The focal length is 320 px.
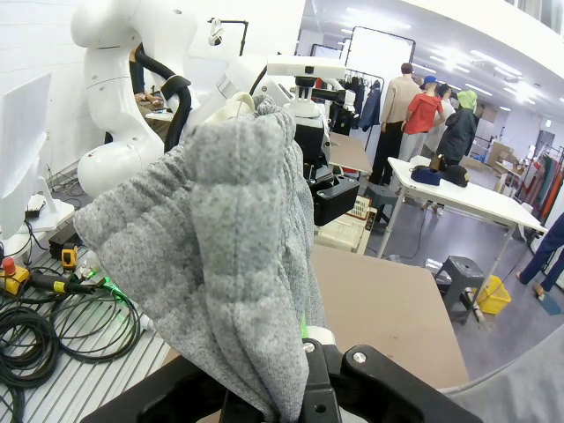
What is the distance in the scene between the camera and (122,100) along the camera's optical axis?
2.056 feet

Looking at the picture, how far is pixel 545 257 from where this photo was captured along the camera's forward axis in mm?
2365

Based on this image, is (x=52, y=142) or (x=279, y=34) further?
(x=279, y=34)

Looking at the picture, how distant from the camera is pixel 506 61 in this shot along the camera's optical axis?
3.76m

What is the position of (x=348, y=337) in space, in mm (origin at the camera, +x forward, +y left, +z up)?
(610, -135, -238)

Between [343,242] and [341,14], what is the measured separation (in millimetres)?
4513

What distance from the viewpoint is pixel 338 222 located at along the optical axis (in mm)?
1889

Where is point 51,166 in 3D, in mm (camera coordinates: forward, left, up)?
(2563, 2298, 528)

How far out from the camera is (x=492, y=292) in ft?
6.95

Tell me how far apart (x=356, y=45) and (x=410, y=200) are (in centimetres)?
232.0

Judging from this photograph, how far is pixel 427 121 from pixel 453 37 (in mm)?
1856

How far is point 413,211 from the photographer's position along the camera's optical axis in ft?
12.36

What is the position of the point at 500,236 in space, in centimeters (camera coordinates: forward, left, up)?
(366.4, -300.5, -22.8)

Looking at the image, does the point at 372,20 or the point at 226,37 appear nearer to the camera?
the point at 226,37

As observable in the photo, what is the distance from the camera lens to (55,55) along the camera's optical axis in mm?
2102

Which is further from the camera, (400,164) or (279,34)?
(279,34)

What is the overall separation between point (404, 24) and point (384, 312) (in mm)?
5039

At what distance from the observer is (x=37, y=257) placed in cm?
77.8

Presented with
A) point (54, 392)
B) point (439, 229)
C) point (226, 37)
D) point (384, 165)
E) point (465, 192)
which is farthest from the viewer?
point (384, 165)

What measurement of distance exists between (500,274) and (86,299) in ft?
11.47

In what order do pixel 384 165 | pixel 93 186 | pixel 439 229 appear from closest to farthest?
1. pixel 93 186
2. pixel 439 229
3. pixel 384 165

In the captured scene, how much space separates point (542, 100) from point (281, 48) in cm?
526.9

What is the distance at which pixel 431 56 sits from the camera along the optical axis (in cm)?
527.7
